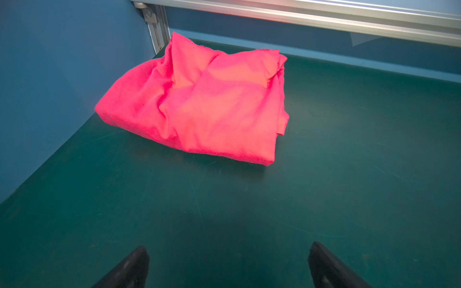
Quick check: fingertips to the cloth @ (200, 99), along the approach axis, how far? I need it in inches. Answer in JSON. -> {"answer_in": 4.9}
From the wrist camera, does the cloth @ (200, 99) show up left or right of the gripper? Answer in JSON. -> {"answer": "left"}
